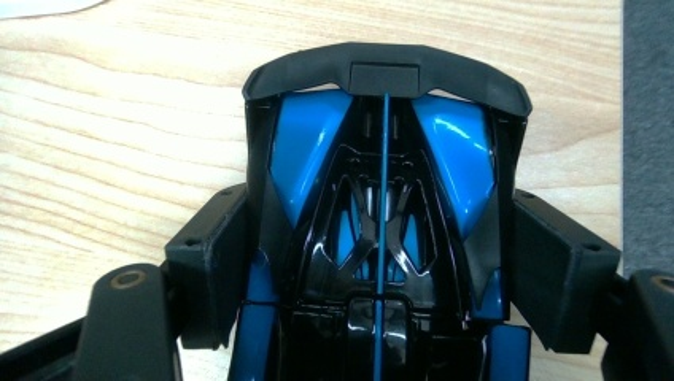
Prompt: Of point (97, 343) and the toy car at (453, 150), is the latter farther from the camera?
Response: yes

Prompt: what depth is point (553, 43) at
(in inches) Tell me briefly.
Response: Looking through the camera, point (553, 43) is about 5.0 in away.

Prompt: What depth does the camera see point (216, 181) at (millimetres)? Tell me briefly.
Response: Point (216, 181) has a depth from the camera of 118 mm.

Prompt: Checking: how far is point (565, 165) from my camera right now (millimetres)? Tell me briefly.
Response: The camera is separated from point (565, 165) by 113 mm.

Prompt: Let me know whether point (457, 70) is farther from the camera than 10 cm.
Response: no

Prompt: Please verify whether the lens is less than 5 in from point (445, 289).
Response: yes

